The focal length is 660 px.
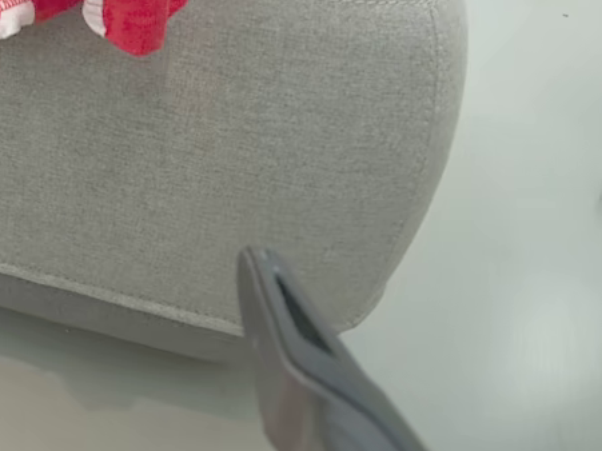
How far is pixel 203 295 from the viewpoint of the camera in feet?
1.34

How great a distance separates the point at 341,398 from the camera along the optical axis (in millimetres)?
82

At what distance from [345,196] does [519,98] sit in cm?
81.8

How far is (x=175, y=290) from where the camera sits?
15.92 inches

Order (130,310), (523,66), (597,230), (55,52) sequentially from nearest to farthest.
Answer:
(55,52)
(130,310)
(597,230)
(523,66)

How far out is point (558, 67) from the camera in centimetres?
124.9

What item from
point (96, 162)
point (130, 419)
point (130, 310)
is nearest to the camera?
point (96, 162)

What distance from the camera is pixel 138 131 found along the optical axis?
337 mm

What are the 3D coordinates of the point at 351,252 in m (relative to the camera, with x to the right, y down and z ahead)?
(0.027, 0.016, 0.402)

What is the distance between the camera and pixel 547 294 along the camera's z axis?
29.75 inches

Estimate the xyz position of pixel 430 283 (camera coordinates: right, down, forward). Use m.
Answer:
(0.121, 0.058, 0.715)

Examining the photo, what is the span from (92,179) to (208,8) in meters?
0.11

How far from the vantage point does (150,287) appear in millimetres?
403

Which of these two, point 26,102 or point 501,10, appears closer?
point 26,102

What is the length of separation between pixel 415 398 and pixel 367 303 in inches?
6.89

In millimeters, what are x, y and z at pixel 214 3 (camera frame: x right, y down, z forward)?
(-41, -108, 323)

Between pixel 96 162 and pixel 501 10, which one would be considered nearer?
pixel 96 162

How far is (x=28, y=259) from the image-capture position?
1.275ft

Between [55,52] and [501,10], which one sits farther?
[501,10]

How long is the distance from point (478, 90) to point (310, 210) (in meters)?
0.80

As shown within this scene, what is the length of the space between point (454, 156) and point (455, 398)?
1.292 feet

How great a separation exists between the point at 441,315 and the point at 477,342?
37 mm

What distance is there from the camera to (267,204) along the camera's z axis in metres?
0.37
